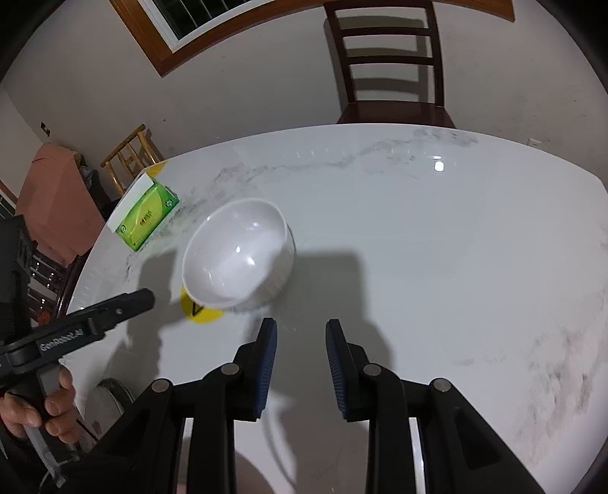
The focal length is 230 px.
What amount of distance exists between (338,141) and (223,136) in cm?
98.2

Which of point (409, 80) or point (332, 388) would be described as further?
point (409, 80)

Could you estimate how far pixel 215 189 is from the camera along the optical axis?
0.373 m

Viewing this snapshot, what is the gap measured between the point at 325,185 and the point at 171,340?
283 millimetres

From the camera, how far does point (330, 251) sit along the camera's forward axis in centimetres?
24.2

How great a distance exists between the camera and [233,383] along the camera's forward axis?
7.0cm

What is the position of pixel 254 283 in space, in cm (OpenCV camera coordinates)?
(-5.0, 2.3, 25.3)

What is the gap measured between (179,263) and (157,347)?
12.5 centimetres

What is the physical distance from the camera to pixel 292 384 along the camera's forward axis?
0.188 meters

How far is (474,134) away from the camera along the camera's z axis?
257 mm

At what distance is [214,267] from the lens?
0.246 m

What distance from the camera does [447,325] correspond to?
16.8cm

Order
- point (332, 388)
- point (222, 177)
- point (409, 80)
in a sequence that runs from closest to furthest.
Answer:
point (332, 388)
point (222, 177)
point (409, 80)

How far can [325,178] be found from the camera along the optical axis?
0.979 feet

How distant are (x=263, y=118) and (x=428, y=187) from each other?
37.64 inches

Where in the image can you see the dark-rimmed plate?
(114, 395)

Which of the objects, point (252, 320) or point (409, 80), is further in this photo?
point (409, 80)

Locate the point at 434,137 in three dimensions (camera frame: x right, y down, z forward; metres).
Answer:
(0.206, -0.192, 0.278)
